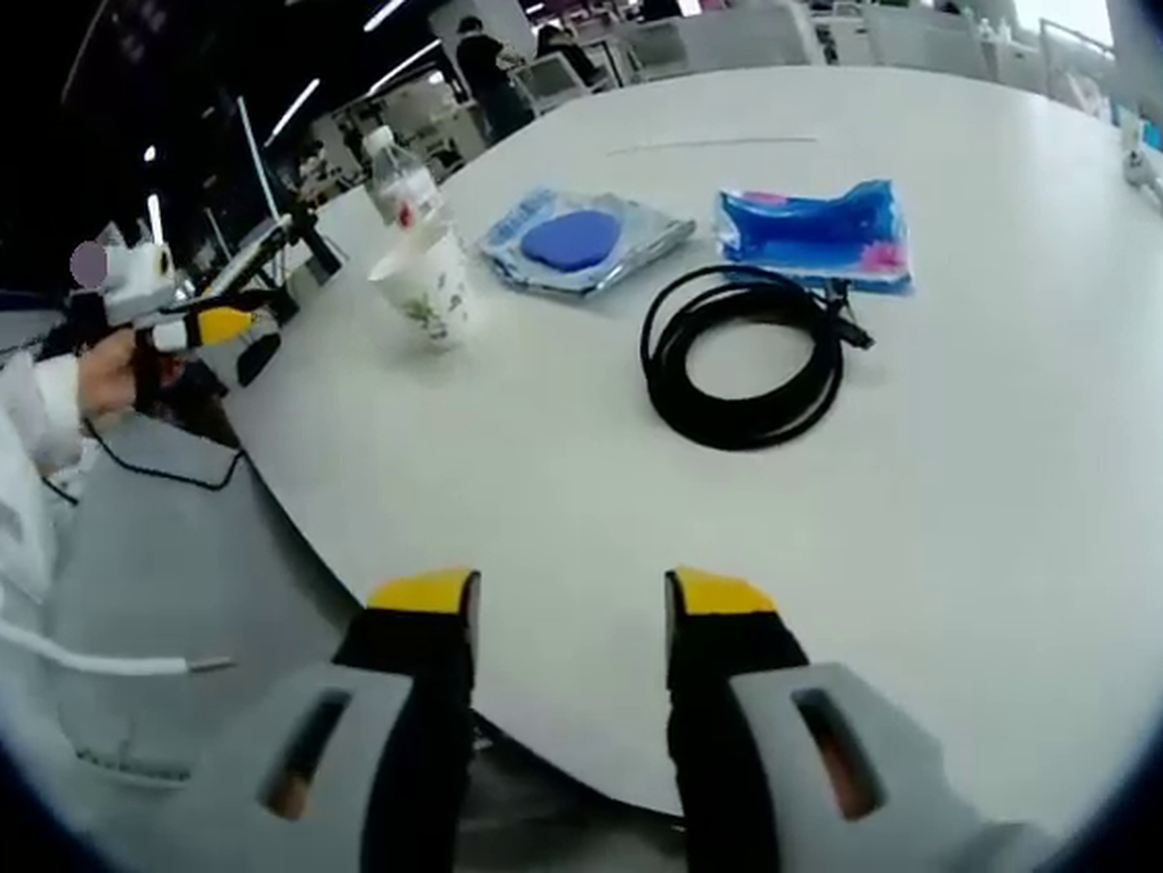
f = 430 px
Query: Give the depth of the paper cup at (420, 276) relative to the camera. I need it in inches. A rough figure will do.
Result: About 11 inches
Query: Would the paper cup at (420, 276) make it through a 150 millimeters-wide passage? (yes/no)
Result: Yes
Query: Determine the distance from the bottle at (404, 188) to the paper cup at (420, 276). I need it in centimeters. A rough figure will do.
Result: About 18 centimeters
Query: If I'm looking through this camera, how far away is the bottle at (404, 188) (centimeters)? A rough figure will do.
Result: About 40 centimeters
